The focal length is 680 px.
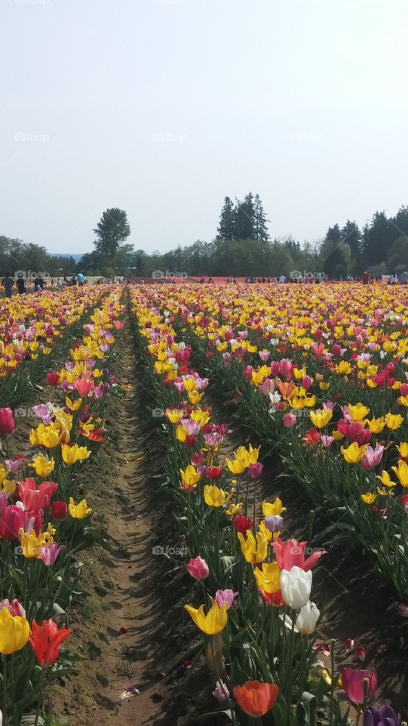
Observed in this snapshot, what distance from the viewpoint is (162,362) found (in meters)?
7.76

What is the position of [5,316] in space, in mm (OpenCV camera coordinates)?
(-4385, -1025, 15080)

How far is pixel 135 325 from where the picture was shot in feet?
68.6

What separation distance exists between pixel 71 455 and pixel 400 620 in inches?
86.0

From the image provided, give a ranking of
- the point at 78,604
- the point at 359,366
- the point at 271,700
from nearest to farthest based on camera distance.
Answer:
the point at 271,700 → the point at 78,604 → the point at 359,366

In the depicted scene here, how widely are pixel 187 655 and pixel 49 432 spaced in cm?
158

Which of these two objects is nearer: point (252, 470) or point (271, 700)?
point (271, 700)

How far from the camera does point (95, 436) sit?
5115 millimetres

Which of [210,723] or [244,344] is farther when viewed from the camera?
[244,344]

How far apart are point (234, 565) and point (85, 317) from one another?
16.3 m

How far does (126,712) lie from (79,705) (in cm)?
24

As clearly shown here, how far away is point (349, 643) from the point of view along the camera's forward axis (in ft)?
9.67

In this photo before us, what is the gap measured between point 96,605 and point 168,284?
33101 mm

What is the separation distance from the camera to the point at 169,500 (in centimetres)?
605

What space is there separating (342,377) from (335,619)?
4.53m

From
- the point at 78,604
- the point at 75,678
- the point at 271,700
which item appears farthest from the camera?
the point at 78,604

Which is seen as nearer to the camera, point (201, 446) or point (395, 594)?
point (395, 594)

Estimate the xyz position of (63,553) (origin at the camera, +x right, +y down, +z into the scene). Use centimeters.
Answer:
(-83, 113, 402)

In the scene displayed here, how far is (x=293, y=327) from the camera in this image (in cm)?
1092

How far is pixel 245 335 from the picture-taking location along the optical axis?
391 inches

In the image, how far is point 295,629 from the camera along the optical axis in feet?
8.36

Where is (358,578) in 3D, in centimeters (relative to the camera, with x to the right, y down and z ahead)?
(101, 142, 445)

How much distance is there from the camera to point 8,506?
3.10m
